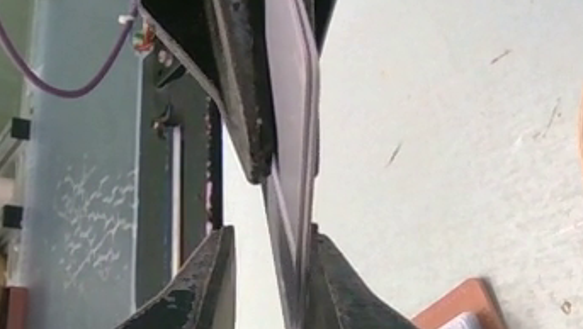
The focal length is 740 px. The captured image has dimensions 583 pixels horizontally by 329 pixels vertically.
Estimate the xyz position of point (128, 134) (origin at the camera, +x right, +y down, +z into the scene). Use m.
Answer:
(-0.144, -0.026, 0.644)

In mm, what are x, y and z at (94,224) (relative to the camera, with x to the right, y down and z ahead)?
(-184, 56, 680)

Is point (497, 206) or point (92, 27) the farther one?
point (92, 27)

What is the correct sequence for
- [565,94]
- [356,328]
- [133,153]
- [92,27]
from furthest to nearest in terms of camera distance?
[92,27] → [133,153] → [565,94] → [356,328]

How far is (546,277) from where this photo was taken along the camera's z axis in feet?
0.875

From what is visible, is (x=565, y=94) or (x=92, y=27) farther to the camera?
(x=92, y=27)

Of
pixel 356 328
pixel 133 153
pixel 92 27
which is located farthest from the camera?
pixel 92 27

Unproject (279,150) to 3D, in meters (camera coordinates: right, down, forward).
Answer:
(-0.002, -0.003, 0.133)

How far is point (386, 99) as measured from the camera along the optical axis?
360mm

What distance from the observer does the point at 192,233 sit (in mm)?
512

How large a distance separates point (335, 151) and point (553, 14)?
0.457ft

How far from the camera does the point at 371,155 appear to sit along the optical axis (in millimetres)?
363

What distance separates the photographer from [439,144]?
0.324 meters

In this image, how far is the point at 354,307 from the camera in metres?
0.102

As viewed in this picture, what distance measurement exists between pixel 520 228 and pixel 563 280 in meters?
0.028

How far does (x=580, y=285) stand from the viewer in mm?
254

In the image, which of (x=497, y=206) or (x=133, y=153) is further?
(x=133, y=153)

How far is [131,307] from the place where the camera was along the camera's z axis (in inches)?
22.58

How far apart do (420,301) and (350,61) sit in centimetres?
13.7

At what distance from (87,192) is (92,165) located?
0.027 metres

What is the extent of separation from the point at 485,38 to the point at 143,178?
14.12 inches

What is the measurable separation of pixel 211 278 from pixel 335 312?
0.023 meters

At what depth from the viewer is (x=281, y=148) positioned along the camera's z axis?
132 mm
